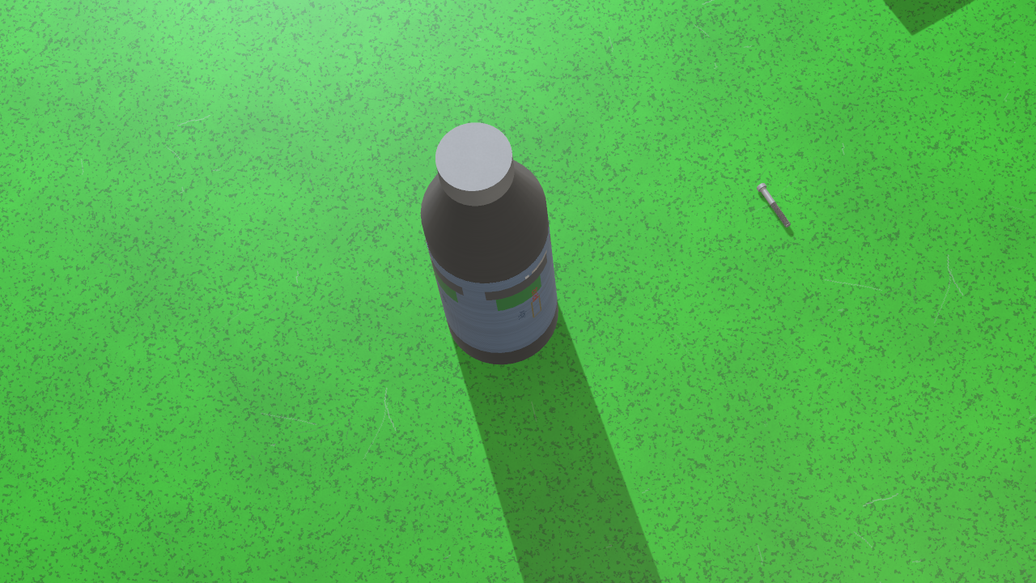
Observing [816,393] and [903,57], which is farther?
[903,57]

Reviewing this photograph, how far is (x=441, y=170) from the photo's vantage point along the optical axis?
2.292 feet

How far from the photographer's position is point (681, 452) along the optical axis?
81.0 cm

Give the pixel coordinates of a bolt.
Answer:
(773, 204)

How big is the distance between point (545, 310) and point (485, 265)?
7.9 cm

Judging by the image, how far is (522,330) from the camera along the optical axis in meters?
0.801

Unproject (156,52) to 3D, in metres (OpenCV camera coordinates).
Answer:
(-0.183, -0.121, 0.912)

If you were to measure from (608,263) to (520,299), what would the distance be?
0.090 metres

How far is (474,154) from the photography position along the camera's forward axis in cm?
70.0

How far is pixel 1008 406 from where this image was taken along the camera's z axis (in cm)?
80.9

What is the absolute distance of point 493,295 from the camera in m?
0.759

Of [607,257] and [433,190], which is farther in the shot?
[607,257]

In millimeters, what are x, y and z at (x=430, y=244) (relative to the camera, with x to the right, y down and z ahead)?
(-36, -19, 740)

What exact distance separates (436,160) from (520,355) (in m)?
0.153

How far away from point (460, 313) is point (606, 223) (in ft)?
0.345

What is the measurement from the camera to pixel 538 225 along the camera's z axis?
2.413ft

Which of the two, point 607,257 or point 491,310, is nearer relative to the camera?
point 491,310

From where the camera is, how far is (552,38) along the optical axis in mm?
900
